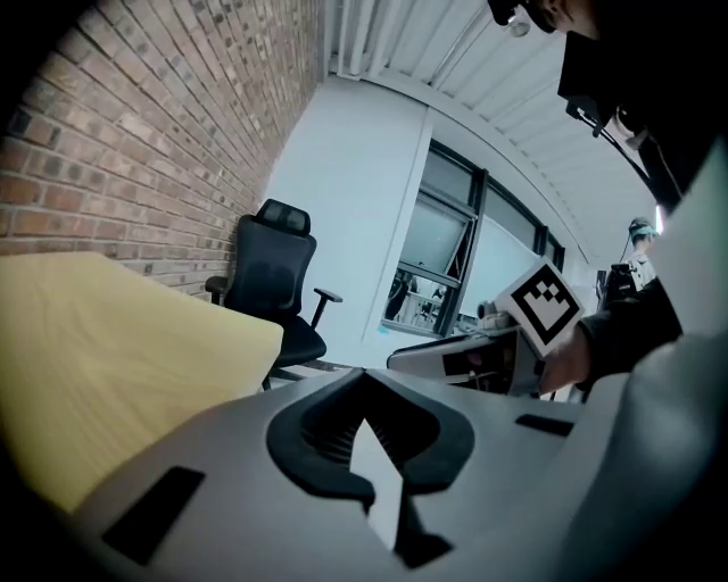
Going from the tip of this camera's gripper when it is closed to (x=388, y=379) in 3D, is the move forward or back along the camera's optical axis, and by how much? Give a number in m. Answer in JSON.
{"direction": "back", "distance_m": 0.020}

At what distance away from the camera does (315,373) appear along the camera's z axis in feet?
4.109

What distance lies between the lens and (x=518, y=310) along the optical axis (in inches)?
4.24

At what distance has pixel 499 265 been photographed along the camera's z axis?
1951mm

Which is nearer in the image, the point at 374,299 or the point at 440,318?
the point at 374,299

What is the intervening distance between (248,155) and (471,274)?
2348 mm

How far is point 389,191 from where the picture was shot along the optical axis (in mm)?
1263

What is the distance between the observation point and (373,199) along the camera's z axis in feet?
4.099

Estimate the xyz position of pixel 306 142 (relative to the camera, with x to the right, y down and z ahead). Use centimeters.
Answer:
(-42.9, -115.1, 109.5)

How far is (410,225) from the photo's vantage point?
1.741m

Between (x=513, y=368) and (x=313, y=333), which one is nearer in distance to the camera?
(x=513, y=368)

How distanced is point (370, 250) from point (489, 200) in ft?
6.507

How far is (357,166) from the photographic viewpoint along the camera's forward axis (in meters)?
1.192

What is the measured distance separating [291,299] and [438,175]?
2.087m

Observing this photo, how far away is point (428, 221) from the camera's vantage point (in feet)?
5.796

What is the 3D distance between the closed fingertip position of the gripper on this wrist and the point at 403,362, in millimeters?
72

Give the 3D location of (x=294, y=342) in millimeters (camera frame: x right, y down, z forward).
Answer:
(-328, 276, 796)

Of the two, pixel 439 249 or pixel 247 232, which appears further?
pixel 439 249

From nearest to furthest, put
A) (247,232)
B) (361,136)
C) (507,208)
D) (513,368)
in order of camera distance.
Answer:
(513,368)
(247,232)
(361,136)
(507,208)

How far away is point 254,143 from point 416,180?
122.9 cm

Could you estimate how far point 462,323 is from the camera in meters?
1.966

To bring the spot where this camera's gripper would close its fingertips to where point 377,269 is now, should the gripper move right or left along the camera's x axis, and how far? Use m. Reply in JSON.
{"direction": "right", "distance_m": 0.120}

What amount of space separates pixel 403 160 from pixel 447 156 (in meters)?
0.994

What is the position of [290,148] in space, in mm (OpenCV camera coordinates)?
(-550, -1095, 1081)

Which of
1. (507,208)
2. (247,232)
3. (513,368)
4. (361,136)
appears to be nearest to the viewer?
(513,368)

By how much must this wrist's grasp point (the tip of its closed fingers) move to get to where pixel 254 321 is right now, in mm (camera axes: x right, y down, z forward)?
(-157, -5, 107)

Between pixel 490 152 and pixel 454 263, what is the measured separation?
144.4cm
